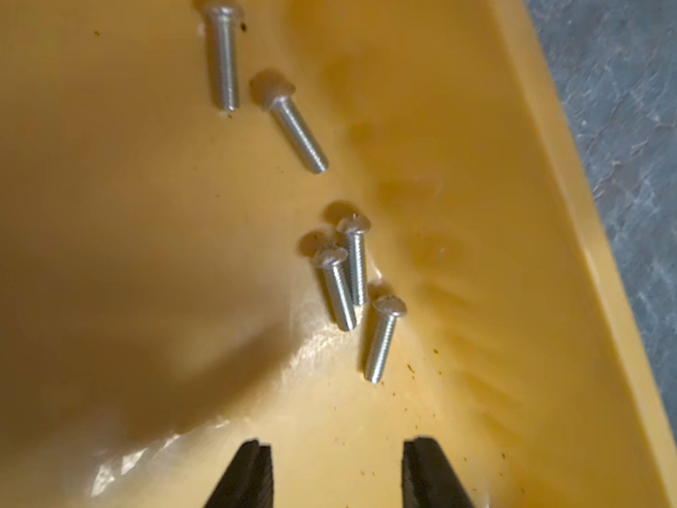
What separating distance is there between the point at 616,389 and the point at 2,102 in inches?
5.59

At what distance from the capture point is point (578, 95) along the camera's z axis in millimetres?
161

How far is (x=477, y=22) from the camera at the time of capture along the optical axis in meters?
0.07

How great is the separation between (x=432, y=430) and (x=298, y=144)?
97 mm

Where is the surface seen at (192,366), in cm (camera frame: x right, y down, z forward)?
(-3.8, 2.7, 12.2)

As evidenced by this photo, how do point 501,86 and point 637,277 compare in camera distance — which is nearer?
point 501,86

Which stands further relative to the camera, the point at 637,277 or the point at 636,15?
the point at 637,277

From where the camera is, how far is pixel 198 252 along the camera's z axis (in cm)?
11.8

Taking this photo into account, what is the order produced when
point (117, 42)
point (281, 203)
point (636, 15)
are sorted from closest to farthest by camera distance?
point (117, 42) → point (281, 203) → point (636, 15)

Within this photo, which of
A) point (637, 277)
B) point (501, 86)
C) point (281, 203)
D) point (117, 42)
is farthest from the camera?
point (637, 277)

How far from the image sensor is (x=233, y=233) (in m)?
0.12

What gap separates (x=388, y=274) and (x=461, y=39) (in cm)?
7.2

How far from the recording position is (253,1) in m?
0.11

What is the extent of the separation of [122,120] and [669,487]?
14.3 centimetres

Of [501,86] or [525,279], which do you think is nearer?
[501,86]

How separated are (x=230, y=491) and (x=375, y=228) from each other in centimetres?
7.5

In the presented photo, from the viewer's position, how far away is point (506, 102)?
0.263ft

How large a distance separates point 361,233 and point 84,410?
0.08 meters

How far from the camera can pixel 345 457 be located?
0.14m

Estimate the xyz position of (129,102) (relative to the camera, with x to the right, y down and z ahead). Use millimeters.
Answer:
(-49, -34, 105)

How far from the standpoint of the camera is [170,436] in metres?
0.12

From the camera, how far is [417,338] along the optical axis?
0.15 meters

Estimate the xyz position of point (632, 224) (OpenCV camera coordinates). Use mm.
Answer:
(113, -11, 181)
